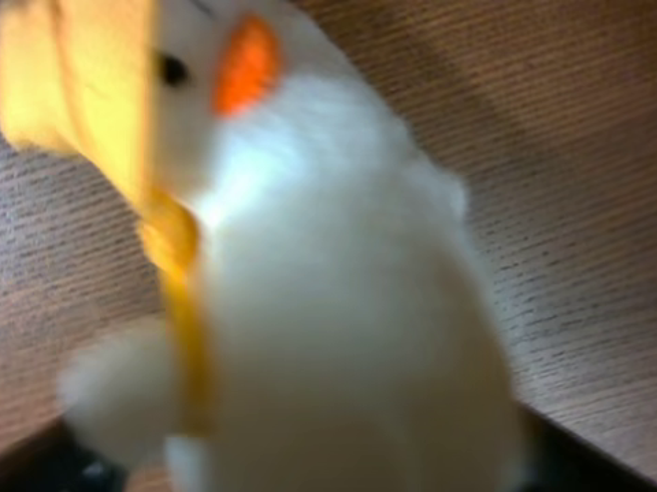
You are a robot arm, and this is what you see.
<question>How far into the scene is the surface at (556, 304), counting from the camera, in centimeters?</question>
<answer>14.6 cm</answer>
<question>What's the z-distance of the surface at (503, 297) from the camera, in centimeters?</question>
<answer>14.3 cm</answer>
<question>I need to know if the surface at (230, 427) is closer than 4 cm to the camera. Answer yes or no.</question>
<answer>no</answer>
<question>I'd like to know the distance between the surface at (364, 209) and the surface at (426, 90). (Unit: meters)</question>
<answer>0.054 m</answer>
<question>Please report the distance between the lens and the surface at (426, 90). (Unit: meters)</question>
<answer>0.119 m</answer>
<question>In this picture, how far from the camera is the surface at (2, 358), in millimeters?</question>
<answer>130 mm</answer>
